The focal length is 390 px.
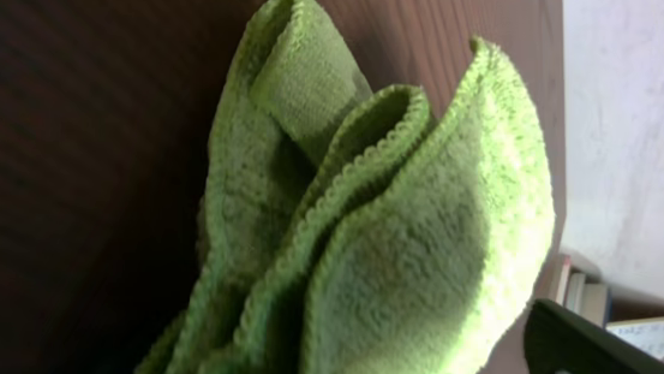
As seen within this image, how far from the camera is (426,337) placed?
10.2cm

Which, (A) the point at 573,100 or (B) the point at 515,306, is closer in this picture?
(B) the point at 515,306

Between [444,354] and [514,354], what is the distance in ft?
1.76

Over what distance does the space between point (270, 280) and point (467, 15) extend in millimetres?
208

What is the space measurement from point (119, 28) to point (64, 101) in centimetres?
1.8

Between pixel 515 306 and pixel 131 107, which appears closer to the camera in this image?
pixel 131 107

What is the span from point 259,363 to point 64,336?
4.2 centimetres

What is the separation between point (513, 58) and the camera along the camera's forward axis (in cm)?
30.9

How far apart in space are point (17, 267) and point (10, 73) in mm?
34

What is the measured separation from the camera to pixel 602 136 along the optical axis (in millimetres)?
659

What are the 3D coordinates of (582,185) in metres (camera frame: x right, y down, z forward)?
(0.528, -0.003, 0.795)

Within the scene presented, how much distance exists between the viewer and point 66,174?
7.5 cm

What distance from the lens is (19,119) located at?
0.07 metres

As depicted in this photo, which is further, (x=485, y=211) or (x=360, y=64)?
(x=360, y=64)

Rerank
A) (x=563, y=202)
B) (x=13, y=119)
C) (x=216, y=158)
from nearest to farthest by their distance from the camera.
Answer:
1. (x=13, y=119)
2. (x=216, y=158)
3. (x=563, y=202)

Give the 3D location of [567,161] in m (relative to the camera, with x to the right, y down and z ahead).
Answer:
(0.464, -0.050, 0.746)

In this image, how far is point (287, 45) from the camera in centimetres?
8.7

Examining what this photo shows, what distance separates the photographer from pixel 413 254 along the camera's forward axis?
0.09 metres

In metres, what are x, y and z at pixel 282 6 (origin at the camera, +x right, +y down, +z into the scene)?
(-0.011, -0.042, 0.090)

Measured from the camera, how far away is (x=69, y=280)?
7.8cm

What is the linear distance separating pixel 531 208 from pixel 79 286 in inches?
4.51

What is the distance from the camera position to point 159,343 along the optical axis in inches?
3.16

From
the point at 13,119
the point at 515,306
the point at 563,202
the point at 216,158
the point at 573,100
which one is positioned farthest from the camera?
the point at 563,202
